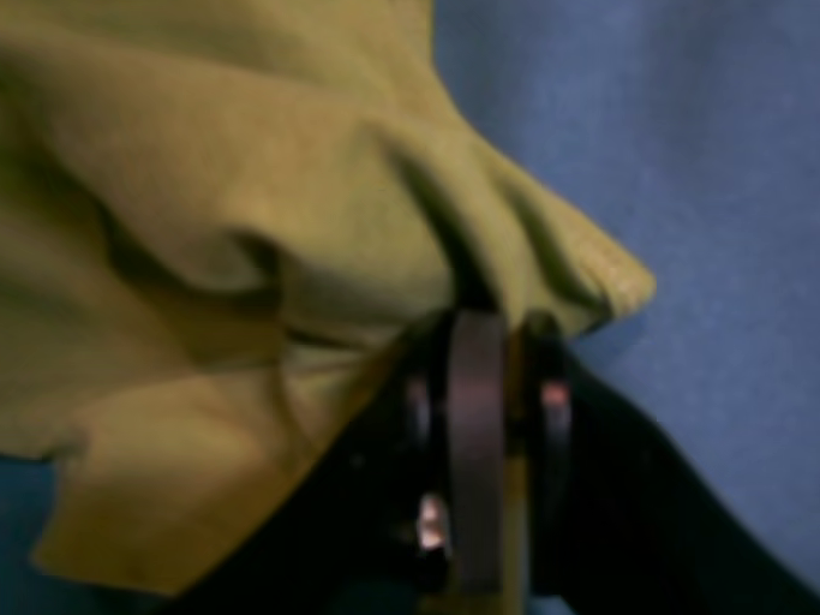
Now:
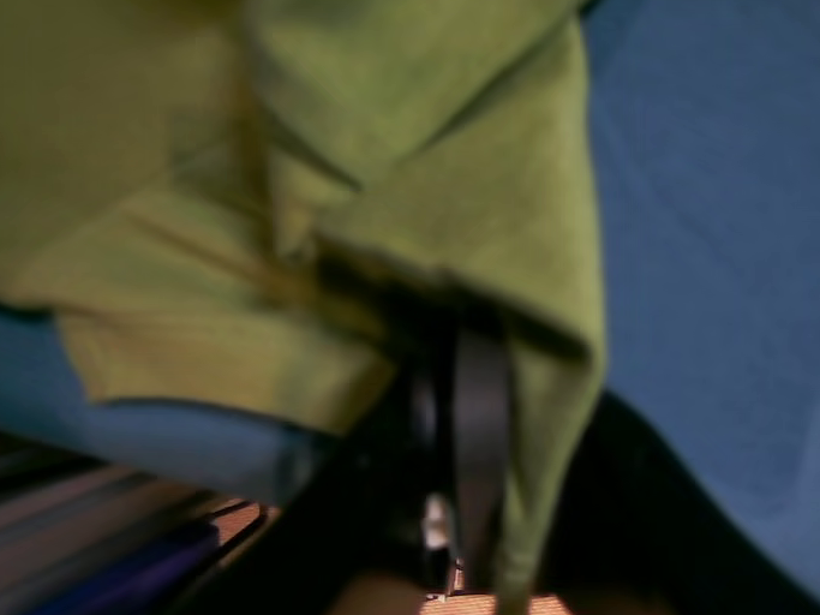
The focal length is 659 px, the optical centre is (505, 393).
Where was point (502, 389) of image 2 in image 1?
moved
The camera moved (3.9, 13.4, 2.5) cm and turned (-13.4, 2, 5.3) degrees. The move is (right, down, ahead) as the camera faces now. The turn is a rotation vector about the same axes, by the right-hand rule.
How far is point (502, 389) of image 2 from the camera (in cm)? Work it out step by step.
Match in image 1: it moved, so can't triangulate
Estimated depth ≈ 9.3 cm
